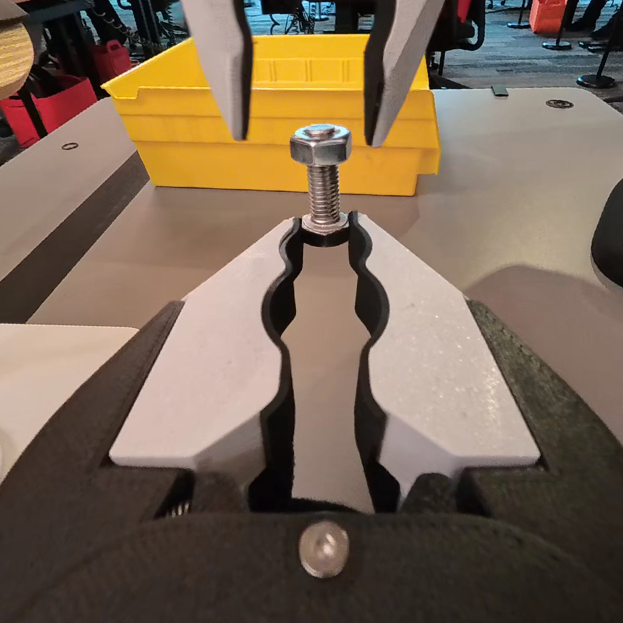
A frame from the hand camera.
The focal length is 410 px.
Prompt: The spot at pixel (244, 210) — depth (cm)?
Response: About 37.6 cm

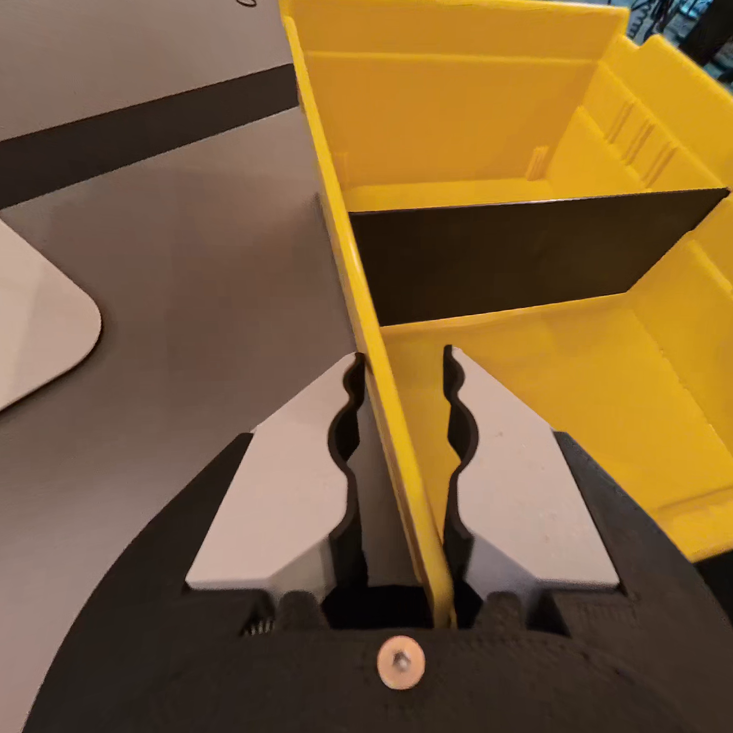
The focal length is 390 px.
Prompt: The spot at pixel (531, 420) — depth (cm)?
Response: About 9.2 cm

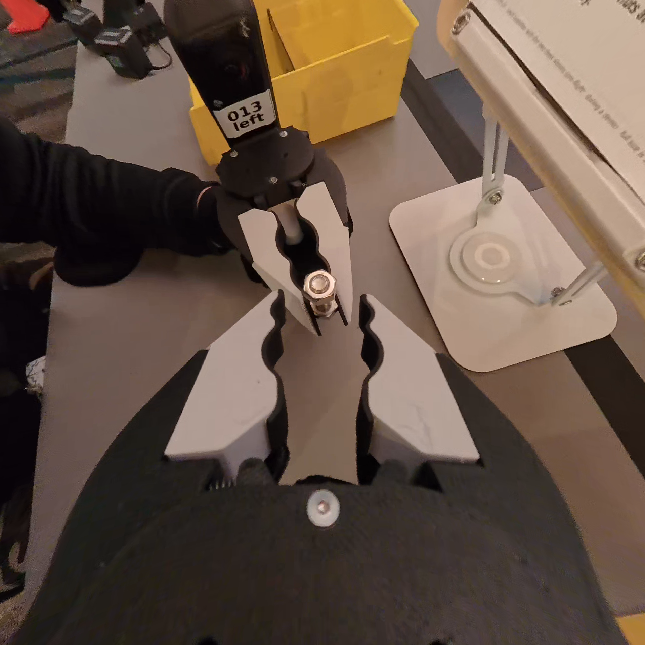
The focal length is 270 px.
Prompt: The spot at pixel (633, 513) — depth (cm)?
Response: About 21.9 cm

